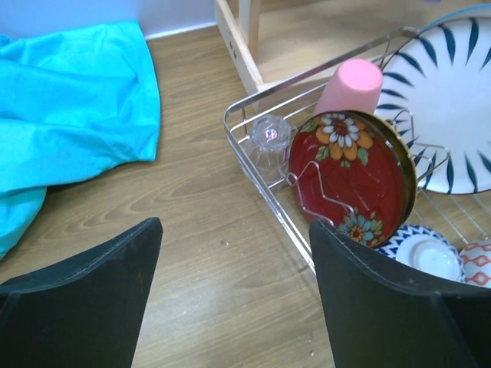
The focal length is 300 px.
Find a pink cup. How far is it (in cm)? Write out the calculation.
Position in the image: (354, 88)
Edges: (325, 87), (382, 84)
Span in pixels = sqrt((382 - 325)**2 + (87 - 84)**2) = 57 px
Actual span ~ 6.3 cm
Distance from the camera = focal length * actual span / span in pixels = 300 * 6.3 / 57 = 33.2 cm
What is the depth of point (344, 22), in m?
0.567
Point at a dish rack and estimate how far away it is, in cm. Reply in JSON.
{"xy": [459, 216], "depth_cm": 41.7}
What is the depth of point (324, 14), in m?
0.575
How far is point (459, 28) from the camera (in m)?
0.327
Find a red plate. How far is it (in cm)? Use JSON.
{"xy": [362, 174], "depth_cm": 31.6}
